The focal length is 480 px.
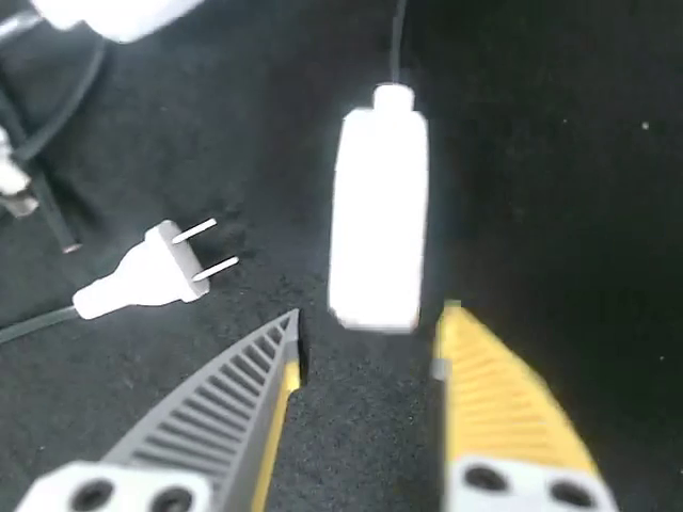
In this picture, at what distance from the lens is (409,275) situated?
0.10 m

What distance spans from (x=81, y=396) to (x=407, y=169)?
0.14m

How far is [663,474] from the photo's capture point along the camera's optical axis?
0.515 feet

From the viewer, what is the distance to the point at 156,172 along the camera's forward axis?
0.14 m

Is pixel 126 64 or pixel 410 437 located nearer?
pixel 126 64

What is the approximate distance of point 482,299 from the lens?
147mm

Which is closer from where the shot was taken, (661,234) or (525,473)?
(525,473)

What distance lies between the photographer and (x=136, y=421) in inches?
6.63

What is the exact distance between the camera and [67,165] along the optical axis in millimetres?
147

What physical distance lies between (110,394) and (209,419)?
0.10 m

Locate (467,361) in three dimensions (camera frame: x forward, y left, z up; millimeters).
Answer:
(107, -30, -24)

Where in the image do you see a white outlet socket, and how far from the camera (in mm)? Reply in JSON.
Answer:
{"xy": [379, 213], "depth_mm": 100}

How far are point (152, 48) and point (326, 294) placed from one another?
87 millimetres

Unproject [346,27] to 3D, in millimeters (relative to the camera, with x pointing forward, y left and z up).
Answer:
(131, -4, 60)

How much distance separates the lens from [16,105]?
5.64 inches

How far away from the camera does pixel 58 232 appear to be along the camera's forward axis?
0.471 feet

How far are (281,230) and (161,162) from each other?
4.1 centimetres

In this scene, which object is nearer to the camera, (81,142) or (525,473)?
(525,473)
